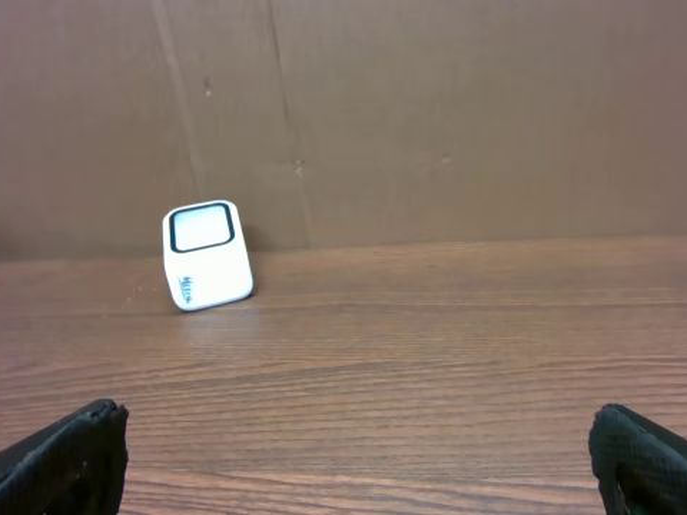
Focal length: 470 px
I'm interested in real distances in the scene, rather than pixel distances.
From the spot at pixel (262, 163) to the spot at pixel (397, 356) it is 33.8 centimeters.
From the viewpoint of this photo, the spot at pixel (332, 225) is 64.4 centimeters away.
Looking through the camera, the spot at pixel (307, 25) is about 53.8 centimeters away.
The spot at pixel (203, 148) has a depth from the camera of 62.9 centimeters.
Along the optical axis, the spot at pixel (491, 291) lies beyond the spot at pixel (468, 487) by 20.7 centimeters.
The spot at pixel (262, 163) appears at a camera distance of 62.4 centimeters.
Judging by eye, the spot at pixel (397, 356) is 41.3 centimeters from the camera.
